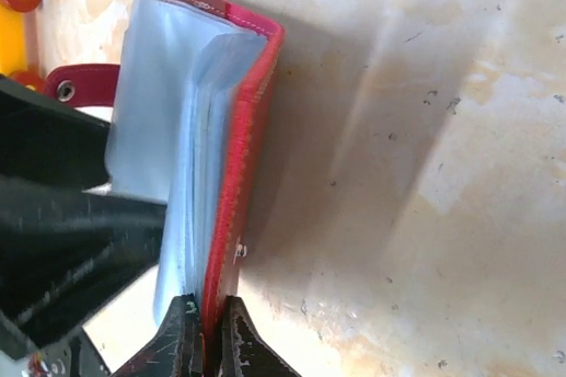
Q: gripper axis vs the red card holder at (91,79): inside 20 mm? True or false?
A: False
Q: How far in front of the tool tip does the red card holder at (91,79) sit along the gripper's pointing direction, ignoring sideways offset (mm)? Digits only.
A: 117
